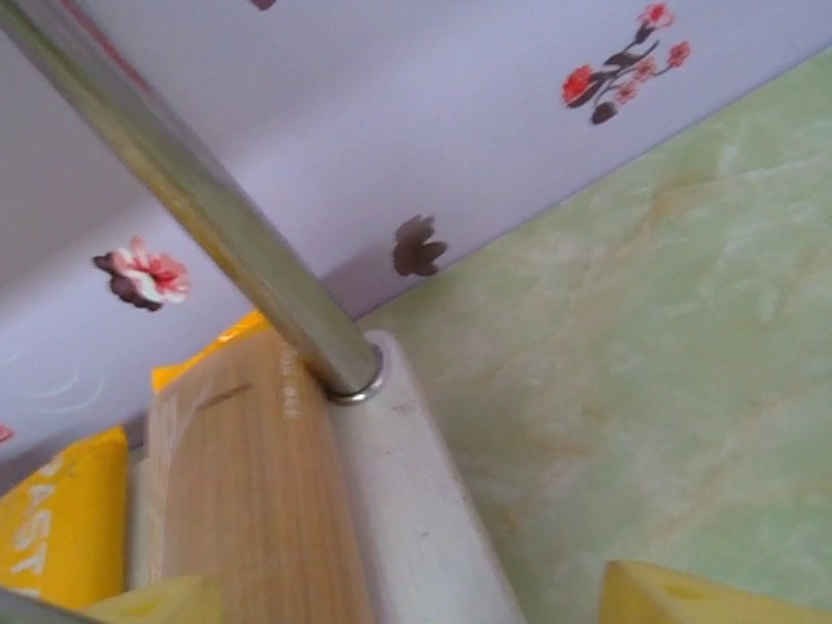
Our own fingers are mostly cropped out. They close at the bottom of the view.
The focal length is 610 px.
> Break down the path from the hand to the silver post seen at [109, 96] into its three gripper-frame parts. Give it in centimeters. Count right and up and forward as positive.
-7.5, 6.8, 9.8
